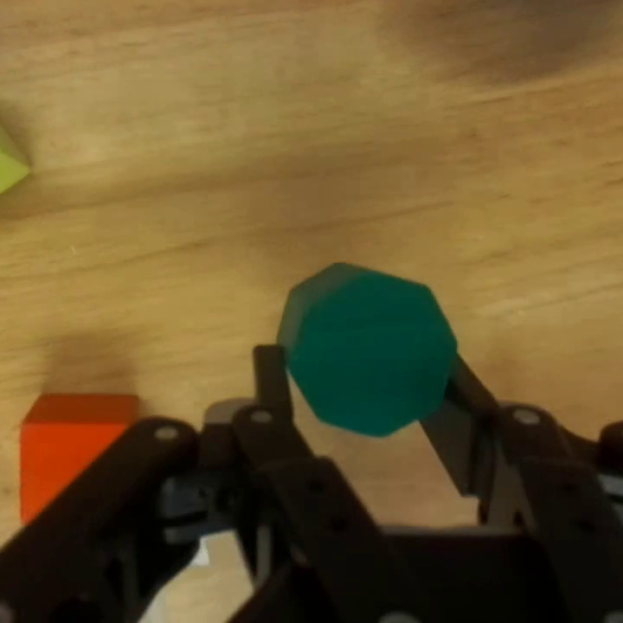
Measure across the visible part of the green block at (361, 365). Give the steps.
Physical size ~ 3.8 cm
Endpoints: (343, 429), (387, 275)
Apparent size = sqrt((387 - 343)**2 + (429 - 275)**2) = 160 px
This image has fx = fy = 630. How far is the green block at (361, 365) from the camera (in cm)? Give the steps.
Depth = focal length * physical size / apparent size = 630 * 3.8 / 160 = 15.0 cm
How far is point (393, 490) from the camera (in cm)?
22.9
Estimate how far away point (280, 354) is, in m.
0.158
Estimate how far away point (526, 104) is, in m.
0.205
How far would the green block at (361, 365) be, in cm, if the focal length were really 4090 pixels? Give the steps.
Depth = focal length * physical size / apparent size = 4090 * 3.8 / 160 = 97.1 cm
